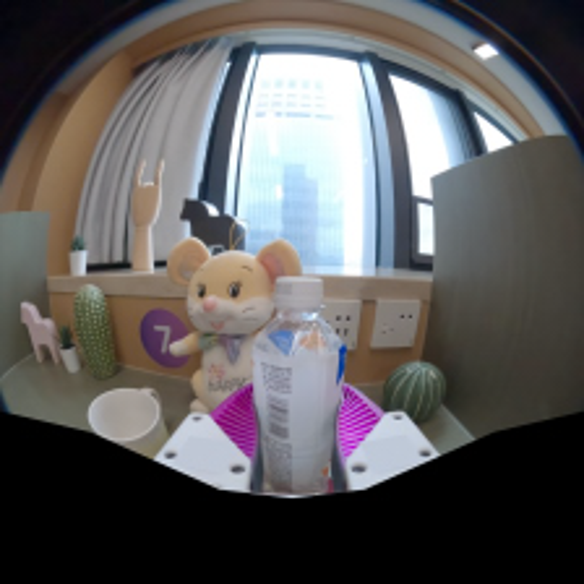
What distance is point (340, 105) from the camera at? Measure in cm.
The depth is 91.1 centimetres.
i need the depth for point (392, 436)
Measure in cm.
Estimated at 7.7 centimetres.
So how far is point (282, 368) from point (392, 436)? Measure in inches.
Best guess: 2.3 inches.
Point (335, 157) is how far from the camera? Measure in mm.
The camera is 965 millimetres from point (335, 157).
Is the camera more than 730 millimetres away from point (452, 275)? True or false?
false
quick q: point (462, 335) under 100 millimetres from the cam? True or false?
false
